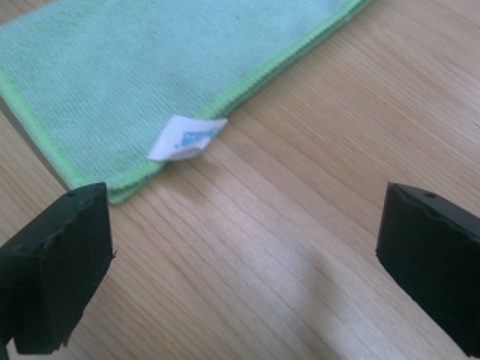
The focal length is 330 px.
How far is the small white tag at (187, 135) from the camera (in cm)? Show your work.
Physical span ≈ 1.8 cm
Edges: (187, 117), (187, 158)
Span in the image = 158 - 117 = 41 px
Depth = focal length × physical span / span in the image = 330 × 1.8 / 41 = 14.5 cm
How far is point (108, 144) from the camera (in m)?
0.144
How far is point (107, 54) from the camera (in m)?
0.170
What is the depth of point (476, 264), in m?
0.065
